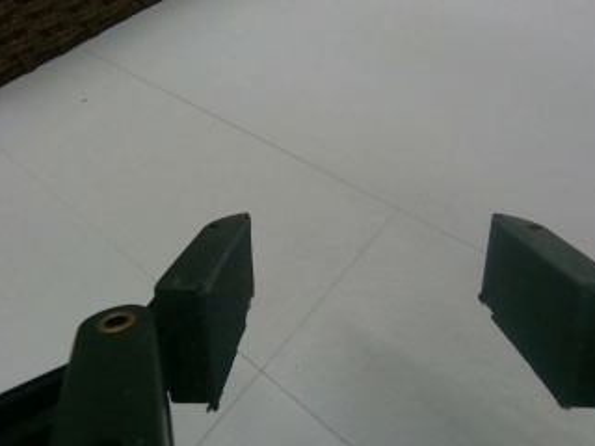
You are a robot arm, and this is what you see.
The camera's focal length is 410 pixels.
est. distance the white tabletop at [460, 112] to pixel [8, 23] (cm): 29.9
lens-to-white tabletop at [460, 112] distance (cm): 21.8
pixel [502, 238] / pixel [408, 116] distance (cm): 14.9
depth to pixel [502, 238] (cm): 8.8
